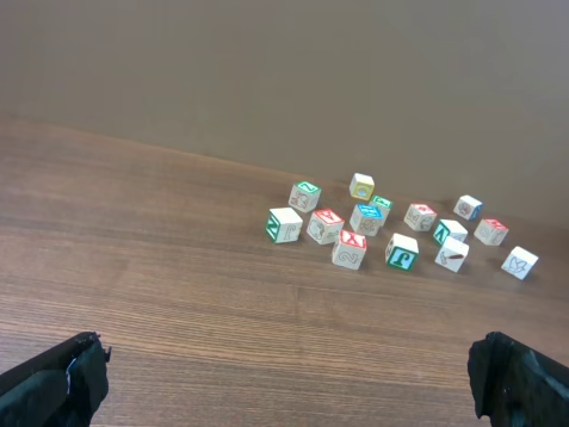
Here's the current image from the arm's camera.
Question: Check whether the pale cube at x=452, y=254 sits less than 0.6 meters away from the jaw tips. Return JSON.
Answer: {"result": true}

